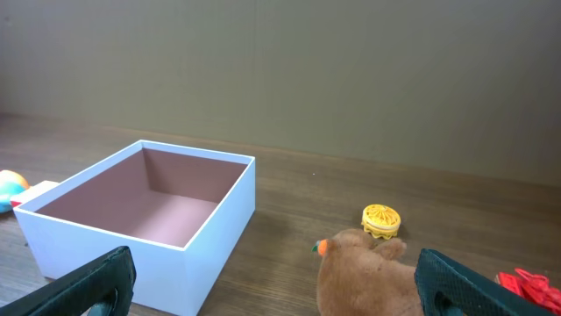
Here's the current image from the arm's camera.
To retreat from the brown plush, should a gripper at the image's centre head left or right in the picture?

left

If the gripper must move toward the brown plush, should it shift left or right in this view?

right

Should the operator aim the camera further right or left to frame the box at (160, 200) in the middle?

left

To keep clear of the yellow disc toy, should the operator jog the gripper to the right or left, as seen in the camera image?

left

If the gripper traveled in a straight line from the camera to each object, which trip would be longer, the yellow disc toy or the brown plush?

the yellow disc toy

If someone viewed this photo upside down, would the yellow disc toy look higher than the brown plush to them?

no

